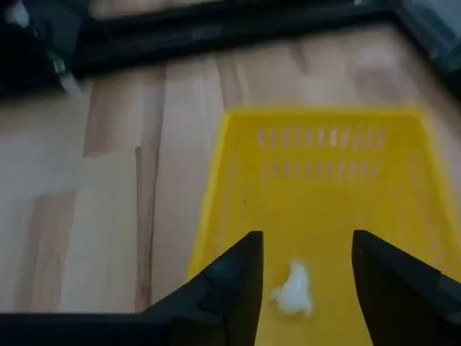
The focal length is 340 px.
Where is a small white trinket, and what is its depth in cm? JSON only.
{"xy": [295, 291], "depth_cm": 18.4}
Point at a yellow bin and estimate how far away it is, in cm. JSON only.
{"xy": [328, 176], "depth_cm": 21.7}
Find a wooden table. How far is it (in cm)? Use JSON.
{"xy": [75, 222], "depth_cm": 22.6}
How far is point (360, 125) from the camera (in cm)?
19.0
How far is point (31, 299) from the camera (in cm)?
19.7
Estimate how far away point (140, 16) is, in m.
0.345
